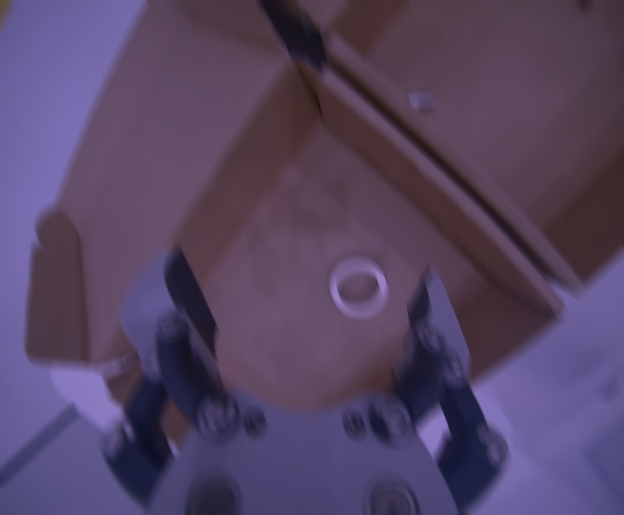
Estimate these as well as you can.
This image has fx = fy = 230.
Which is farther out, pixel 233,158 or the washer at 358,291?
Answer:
The washer at 358,291 is further.
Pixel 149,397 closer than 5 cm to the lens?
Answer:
No.
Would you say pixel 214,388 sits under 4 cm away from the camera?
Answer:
No.
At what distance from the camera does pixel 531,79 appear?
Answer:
It's about 15.4 cm away.
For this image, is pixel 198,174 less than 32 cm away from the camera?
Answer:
Yes.
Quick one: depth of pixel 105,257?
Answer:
Pixel 105,257 sits about 23.0 cm away.
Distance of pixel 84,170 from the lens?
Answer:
I'd say 28.8 cm.
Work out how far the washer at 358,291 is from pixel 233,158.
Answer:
Best guess: 15.1 cm.
